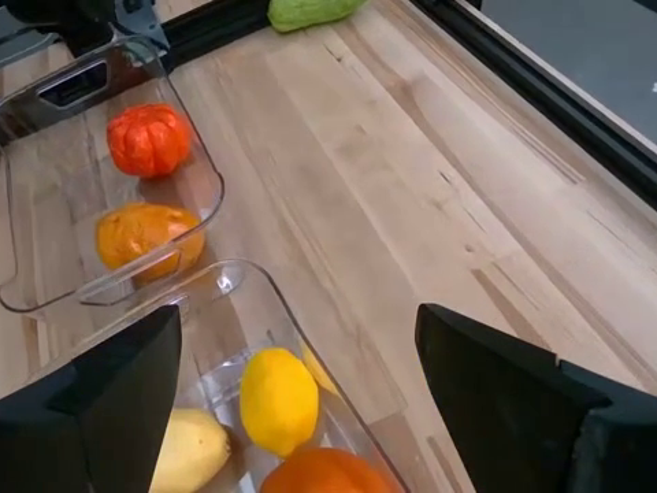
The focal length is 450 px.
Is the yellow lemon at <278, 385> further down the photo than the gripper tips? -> yes
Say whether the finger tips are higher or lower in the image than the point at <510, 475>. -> higher
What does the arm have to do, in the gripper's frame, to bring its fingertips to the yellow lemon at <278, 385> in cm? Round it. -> left: 0 centimetres, then down: 12 centimetres, then forward: 14 centimetres
